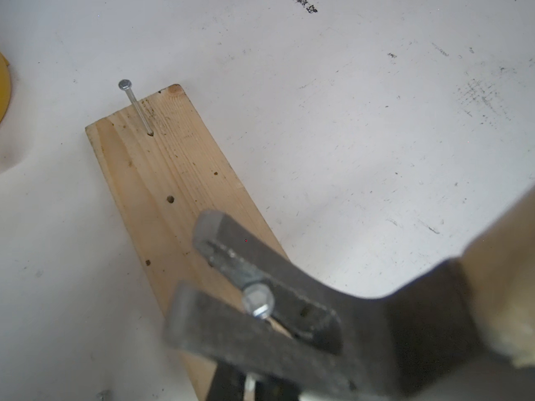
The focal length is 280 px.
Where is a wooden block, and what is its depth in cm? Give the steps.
Location: (169, 173)
Endpoints: (129, 233), (240, 180)
Size in the image = √((240 - 129)² + (233 - 180)²) = 123 px
Real size ≈ 7.8 cm
Depth = focal length · real size / size in the image = 280 · 7.8 / 123 = 17.8 cm
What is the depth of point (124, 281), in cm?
20.3
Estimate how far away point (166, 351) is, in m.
0.186
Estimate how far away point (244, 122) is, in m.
0.260
